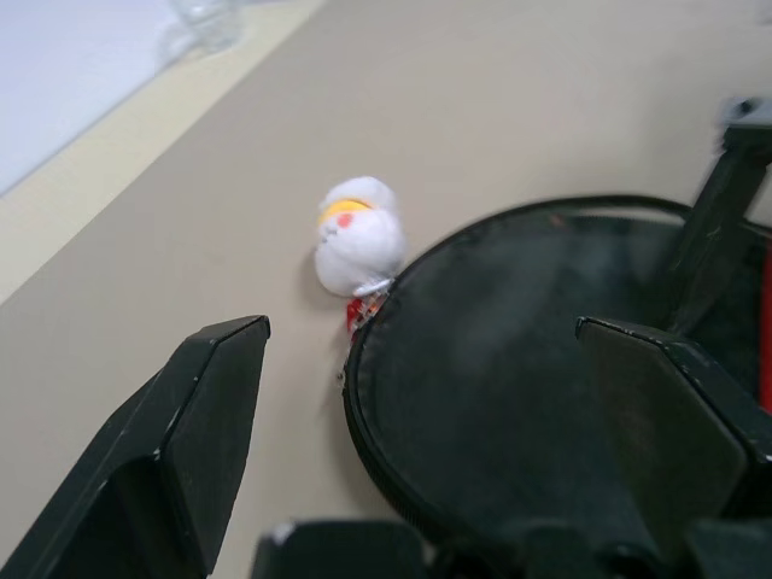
[INFO] the fluffy white charm width, estimated: 41 mm.
[INFO] the fluffy white charm observed depth: 230 mm.
[INFO] approx. length of the fluffy white charm: 64 mm.
